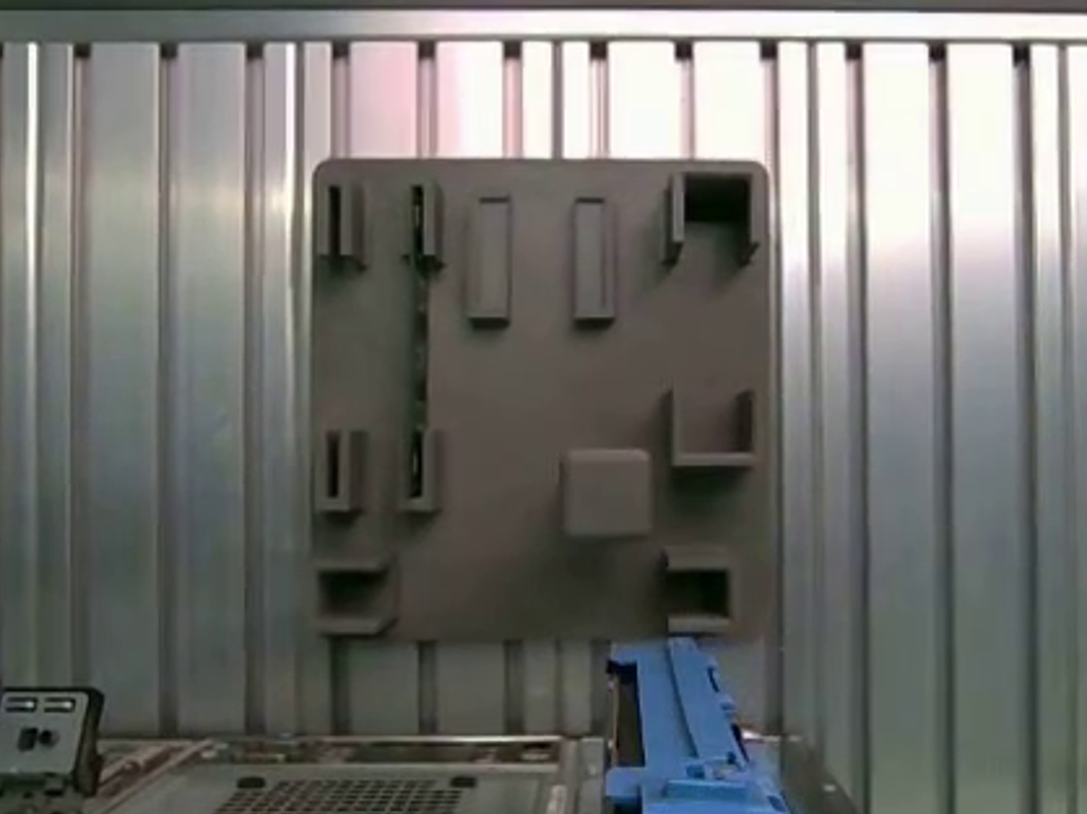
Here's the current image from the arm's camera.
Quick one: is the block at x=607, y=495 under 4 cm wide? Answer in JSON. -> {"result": true}
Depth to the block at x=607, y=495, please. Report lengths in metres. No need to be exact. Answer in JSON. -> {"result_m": 0.33}
